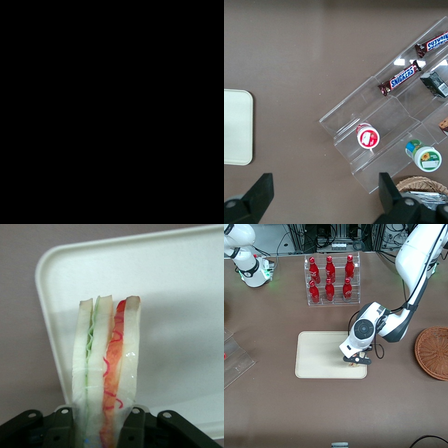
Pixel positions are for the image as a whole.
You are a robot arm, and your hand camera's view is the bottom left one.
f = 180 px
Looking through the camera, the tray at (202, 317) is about 21.1 cm away.
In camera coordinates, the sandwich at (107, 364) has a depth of 12.4 cm.
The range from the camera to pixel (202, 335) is 21.6 cm.
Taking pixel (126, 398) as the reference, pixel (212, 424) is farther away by 13.4 cm.
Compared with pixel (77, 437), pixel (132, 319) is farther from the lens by 3.3 cm.
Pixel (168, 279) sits 20.0 cm from the camera.
